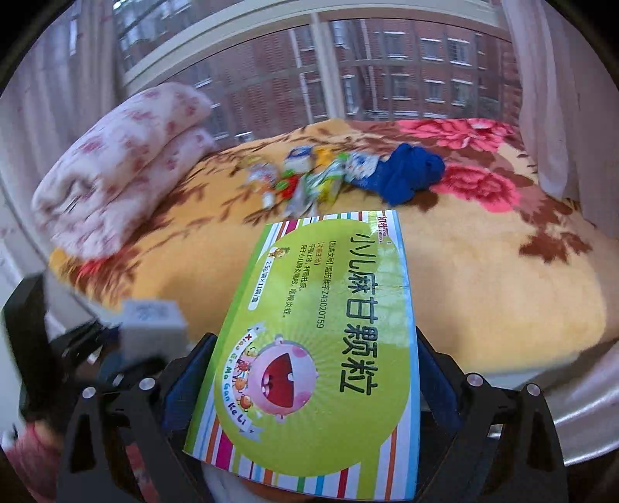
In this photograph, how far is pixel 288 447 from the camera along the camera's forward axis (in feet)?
0.203

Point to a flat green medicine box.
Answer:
[321, 333]

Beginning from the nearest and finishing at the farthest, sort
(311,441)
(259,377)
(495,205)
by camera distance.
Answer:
1. (311,441)
2. (259,377)
3. (495,205)

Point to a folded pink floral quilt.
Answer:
(115,166)

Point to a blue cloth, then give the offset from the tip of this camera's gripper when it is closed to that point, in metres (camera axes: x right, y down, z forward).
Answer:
[406,173], offset (0.148, -0.186, 0.203)

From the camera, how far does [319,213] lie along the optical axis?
37.4 cm

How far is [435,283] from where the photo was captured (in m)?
0.219

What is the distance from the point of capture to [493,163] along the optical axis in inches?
15.84

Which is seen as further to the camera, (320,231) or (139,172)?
(139,172)

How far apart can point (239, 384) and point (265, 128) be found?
37.98 inches

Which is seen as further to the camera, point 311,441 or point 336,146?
point 336,146

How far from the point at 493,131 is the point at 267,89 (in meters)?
0.787

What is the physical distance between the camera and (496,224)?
11.17 inches

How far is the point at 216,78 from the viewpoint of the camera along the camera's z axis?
2.140 ft

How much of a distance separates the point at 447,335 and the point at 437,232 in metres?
0.164

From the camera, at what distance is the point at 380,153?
48.7cm

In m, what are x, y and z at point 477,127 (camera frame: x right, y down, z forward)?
(0.506, -0.430, 0.497)

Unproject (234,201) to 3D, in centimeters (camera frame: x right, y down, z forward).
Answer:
(-15.4, -13.5, 44.1)

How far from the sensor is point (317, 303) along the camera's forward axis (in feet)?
0.331

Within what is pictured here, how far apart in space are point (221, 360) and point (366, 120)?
2.717 feet
